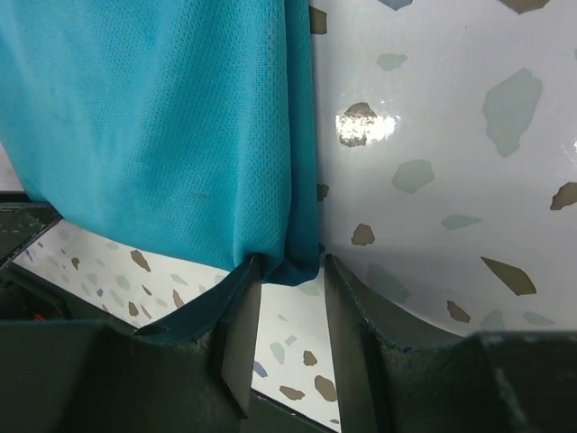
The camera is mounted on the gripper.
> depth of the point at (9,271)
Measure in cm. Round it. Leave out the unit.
42
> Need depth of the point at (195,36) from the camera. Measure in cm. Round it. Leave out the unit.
12
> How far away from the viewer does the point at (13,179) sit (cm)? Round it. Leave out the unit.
30
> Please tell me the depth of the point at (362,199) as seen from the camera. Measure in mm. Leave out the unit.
130
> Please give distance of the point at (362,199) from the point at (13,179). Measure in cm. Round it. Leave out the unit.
32
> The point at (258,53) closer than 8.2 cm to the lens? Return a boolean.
false
